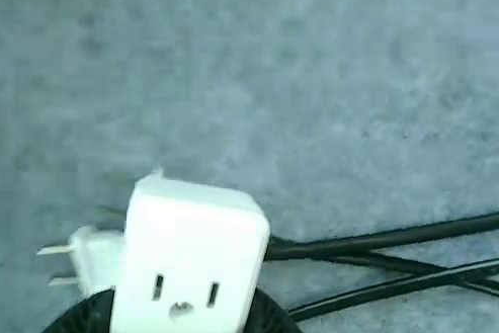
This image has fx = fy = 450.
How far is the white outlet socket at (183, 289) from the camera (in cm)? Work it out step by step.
True size ≈ 3.2 cm
Edges: (118, 274), (249, 306)
Size in the image = √((249 − 118)² + (306 − 274)²) = 135 px
Depth = focal length × true size / size in the image = 450 × 3.2 / 135 = 10.7 cm
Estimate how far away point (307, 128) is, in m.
0.139
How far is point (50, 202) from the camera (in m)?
0.156
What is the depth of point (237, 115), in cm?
13.8
